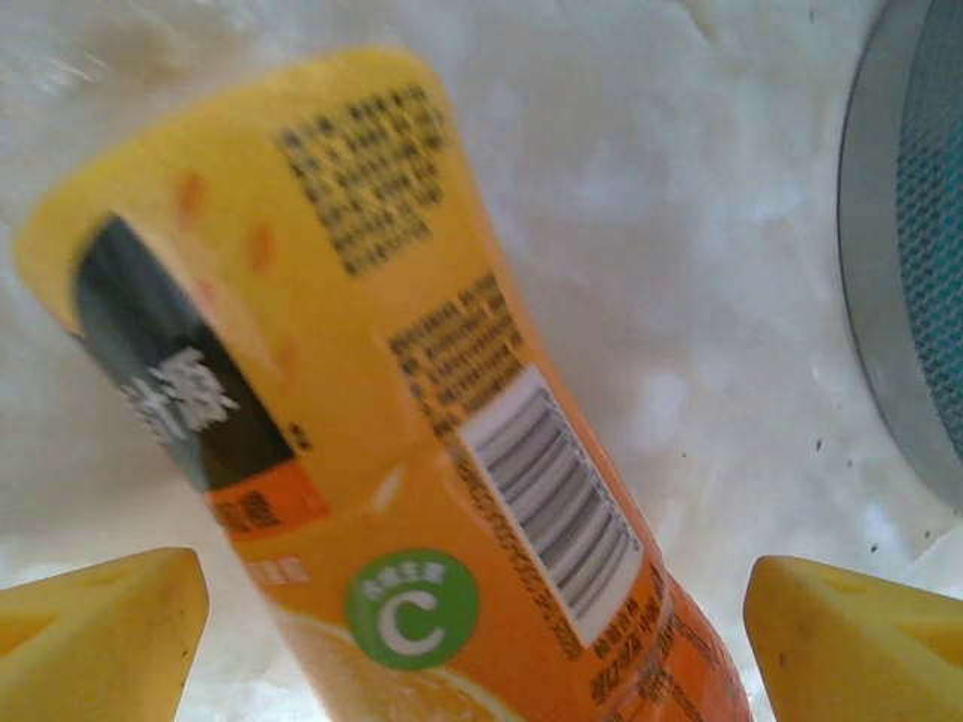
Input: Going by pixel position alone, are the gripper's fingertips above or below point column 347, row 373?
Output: Below
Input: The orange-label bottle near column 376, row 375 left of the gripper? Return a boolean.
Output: True
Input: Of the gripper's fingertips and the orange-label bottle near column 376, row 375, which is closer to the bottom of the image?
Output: The gripper's fingertips
